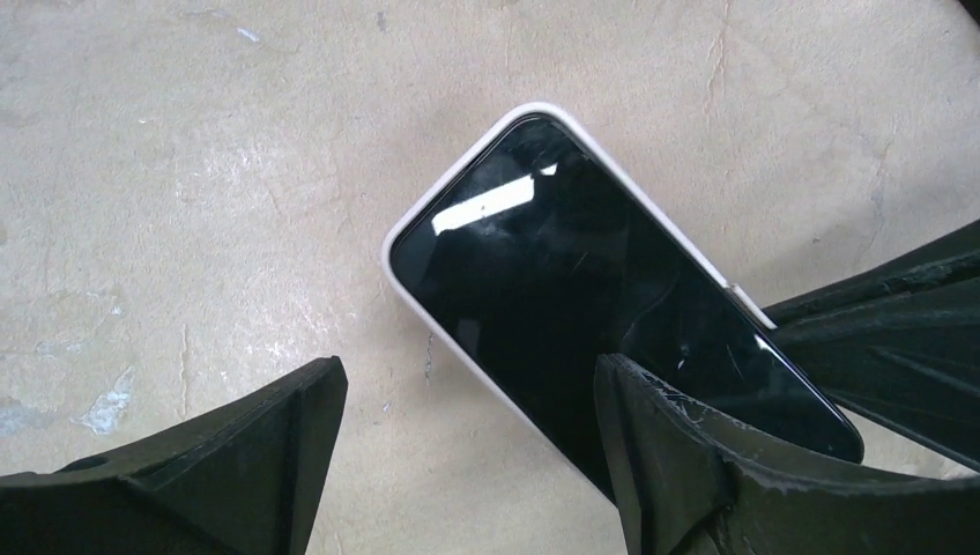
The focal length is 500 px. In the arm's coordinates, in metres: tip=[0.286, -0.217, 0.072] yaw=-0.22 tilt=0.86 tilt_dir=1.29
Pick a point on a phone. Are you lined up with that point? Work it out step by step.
Phone: at (542, 265)
Spot straight below the gripper: (470, 362)
Error right in the picture ≈ 0.022 m
Error up in the picture ≈ 0.031 m
Picture right, in the arm's axes = (cos(yaw), sin(yaw)) = (cos(-0.22), sin(-0.22)) = (0.976, -0.218)
Picture up, in the arm's axes = (-sin(yaw), cos(yaw)) = (0.218, 0.976)
Move = error right · picture right + error up · picture up = 0.022 · (0.976, -0.218) + 0.031 · (0.218, 0.976) = (0.028, 0.025) m
Goal = tip + move = (0.286, -0.217) + (0.028, 0.025) = (0.314, -0.192) m
Length of the move = √(0.028² + 0.025²) = 0.038 m
Lined up (within 0.02 m)? 0.038 ≥ 0.02, so no
